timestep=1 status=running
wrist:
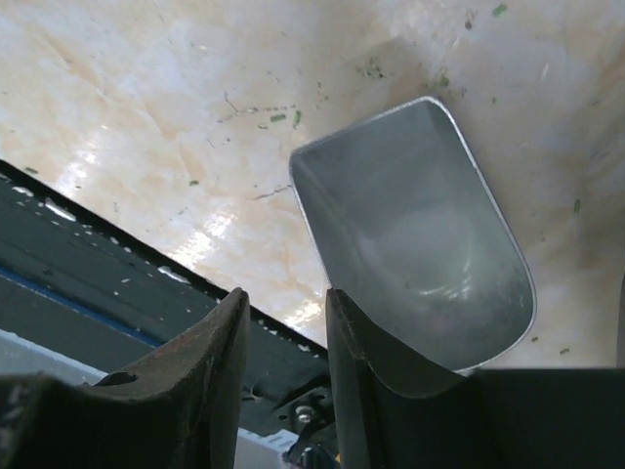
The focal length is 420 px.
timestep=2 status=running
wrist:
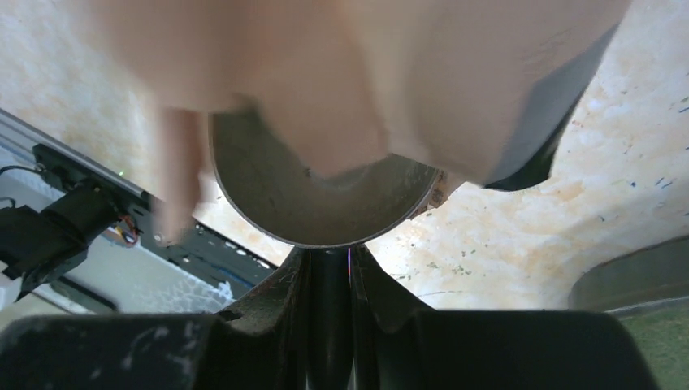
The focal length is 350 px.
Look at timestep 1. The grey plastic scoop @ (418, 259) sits 21 centimetres from the camera.
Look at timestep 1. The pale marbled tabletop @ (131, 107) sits 17 centimetres from the camera.
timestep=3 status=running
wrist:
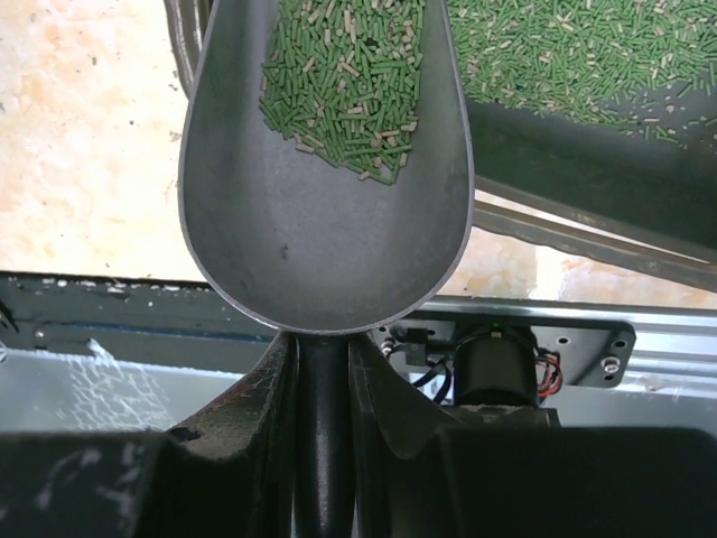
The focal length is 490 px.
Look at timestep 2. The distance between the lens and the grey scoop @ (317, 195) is 14 centimetres.
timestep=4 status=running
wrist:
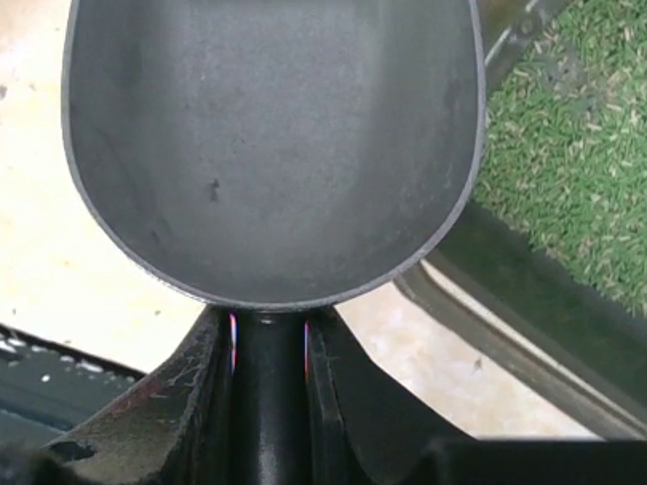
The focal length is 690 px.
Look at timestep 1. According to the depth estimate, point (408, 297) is 22 centimetres from the camera.
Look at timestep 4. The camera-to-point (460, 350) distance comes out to 41 centimetres.
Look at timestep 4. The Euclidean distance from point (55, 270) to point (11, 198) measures 5 centimetres.
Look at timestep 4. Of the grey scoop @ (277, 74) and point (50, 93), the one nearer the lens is the grey scoop @ (277, 74).
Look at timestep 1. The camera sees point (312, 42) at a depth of 15 centimetres.
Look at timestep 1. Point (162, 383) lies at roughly 7 centimetres from the camera.
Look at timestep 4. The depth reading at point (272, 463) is 11 centimetres.
